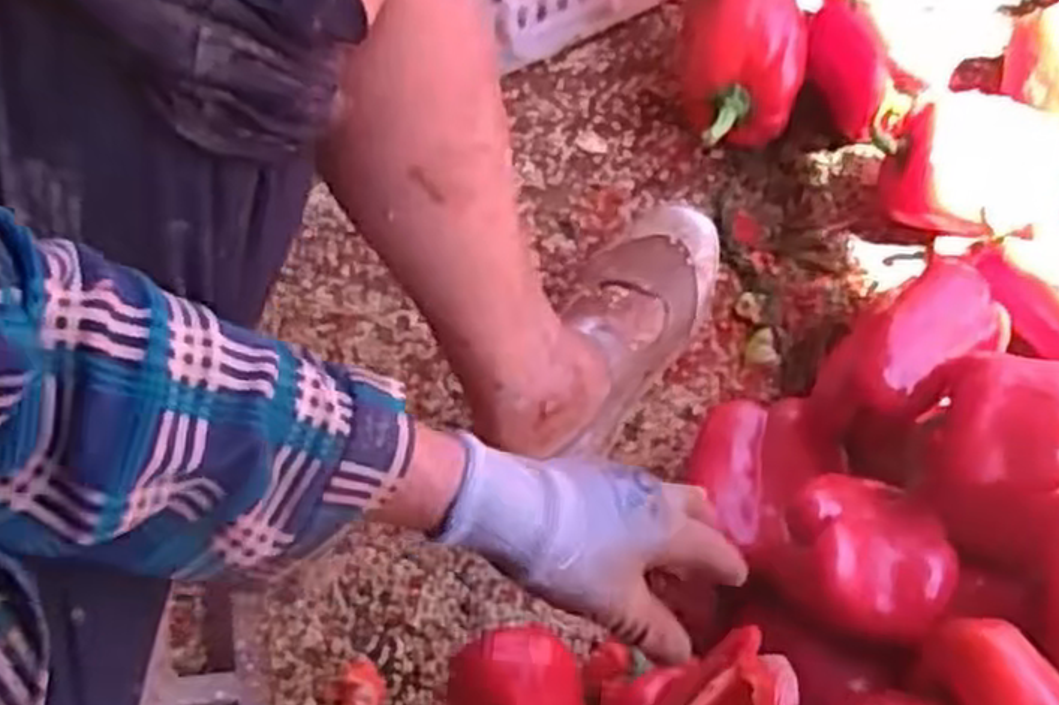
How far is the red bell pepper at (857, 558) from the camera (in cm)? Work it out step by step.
Endpoints: (780, 514), (951, 601)
Physical size ~ 11.4 cm
Apparent size = sqrt((951 - 780)**2 + (601 - 514)**2) = 192 px
Focal length ~ 1060 px
Distance = focal length * physical size / apparent size = 1060 * 11.4 / 192 = 62.9 cm
